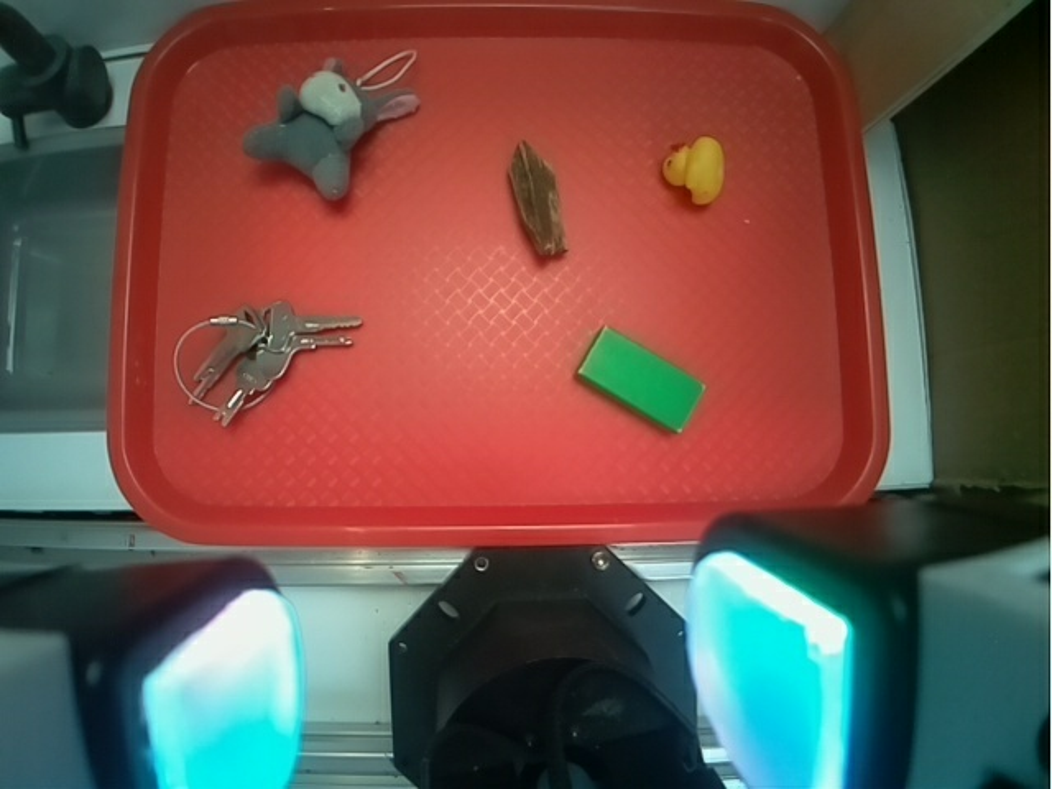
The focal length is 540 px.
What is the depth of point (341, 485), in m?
0.281
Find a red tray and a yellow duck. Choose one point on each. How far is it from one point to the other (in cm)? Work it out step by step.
Red tray: at (495, 495), depth ≈ 28.2 cm
Yellow duck: at (694, 170), depth ≈ 27.5 cm
Difference in the image plane ≈ 19.7 cm
Depth difference = 28.2 - 27.5 = 0.7 cm
Distance = √(difference in the image plane² + depth difference²) = √(19.7² + 0.7²) = 19.7 cm
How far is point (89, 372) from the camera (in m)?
0.292
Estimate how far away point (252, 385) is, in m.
0.281
